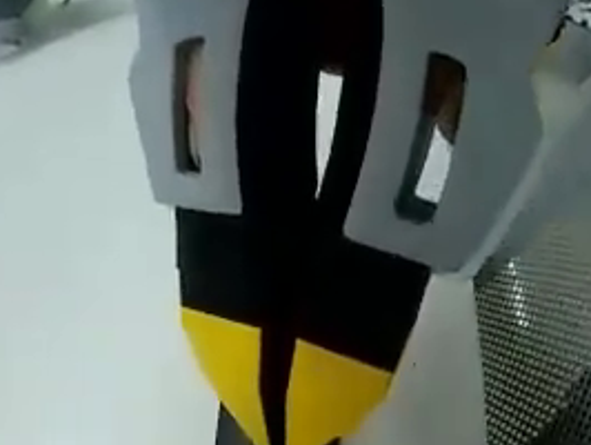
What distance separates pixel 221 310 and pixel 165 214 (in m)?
0.138

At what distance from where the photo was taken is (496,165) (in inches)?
2.86

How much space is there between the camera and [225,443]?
128 millimetres

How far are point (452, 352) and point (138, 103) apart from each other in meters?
0.153

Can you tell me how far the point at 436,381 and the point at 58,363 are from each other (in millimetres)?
144

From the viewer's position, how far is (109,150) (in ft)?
0.908

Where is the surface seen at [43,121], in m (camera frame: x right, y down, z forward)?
(-0.182, -0.080, 0.304)

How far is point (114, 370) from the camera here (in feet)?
0.503

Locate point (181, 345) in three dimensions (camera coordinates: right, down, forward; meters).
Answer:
(-0.043, 0.045, 0.166)

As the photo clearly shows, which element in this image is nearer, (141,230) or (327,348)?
(327,348)

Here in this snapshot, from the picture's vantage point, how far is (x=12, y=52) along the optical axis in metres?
0.445

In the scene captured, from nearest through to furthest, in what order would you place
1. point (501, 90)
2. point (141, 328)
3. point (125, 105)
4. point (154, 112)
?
point (501, 90)
point (154, 112)
point (141, 328)
point (125, 105)

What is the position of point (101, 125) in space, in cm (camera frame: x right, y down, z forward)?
(-13.3, -7.1, 30.3)

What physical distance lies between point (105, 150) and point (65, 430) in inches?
7.48

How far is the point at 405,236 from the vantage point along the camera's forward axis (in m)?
0.083

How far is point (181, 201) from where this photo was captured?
9.8 cm

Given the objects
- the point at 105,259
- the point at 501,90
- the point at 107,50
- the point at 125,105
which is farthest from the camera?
the point at 107,50

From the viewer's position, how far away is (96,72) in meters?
0.389

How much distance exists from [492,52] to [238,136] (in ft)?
0.158

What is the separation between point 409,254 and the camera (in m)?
0.084

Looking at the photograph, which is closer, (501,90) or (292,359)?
(501,90)

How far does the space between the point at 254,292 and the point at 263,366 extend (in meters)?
0.019
